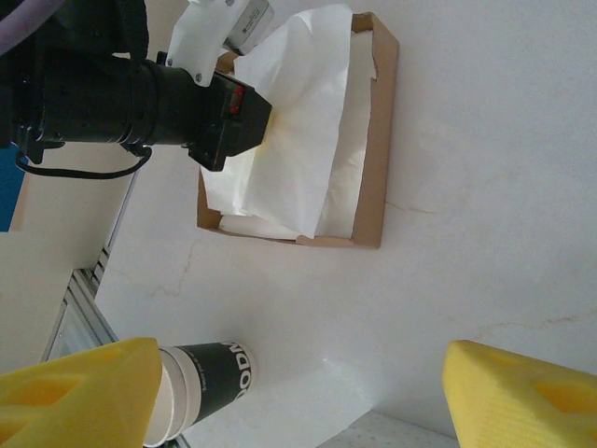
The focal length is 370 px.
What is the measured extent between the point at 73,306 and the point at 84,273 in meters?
0.068

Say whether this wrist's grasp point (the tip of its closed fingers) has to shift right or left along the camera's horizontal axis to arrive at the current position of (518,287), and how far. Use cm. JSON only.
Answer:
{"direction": "right", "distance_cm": 17.1}

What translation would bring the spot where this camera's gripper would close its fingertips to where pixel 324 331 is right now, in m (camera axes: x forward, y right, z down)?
(0.289, 0.027, 0.079)

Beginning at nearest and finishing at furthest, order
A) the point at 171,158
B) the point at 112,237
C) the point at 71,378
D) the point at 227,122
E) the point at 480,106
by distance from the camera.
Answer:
the point at 71,378 < the point at 227,122 < the point at 480,106 < the point at 171,158 < the point at 112,237

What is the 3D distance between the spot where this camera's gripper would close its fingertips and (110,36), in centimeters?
20.2

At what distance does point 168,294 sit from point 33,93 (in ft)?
1.305

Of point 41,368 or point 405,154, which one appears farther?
point 405,154

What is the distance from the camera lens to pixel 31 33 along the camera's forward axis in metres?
0.181

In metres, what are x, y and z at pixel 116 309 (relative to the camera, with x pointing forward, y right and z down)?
(0.627, -0.311, 0.147)

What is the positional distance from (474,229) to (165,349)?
309 mm

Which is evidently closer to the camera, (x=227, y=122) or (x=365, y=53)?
(x=227, y=122)

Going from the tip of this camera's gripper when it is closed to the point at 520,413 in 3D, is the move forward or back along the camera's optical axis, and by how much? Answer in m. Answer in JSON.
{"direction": "back", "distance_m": 0.030}

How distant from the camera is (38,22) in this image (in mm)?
170

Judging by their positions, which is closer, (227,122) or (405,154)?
(227,122)

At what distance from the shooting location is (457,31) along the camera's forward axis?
0.326m

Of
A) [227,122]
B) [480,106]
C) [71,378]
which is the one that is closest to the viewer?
[71,378]

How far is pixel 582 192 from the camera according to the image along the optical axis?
26.5 centimetres

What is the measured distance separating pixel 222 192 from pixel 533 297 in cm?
31.6

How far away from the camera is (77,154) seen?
63.1 centimetres

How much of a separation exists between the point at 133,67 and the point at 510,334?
33.2 cm

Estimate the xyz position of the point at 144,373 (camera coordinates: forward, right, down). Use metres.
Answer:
(0.086, -0.036, 0.035)

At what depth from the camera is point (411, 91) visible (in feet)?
1.141

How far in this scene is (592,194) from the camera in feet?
0.857

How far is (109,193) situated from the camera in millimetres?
708

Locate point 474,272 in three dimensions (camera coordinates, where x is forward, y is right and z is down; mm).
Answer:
(303, 148, 40)

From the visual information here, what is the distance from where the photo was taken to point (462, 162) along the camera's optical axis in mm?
316

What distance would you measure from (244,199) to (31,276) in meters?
0.557
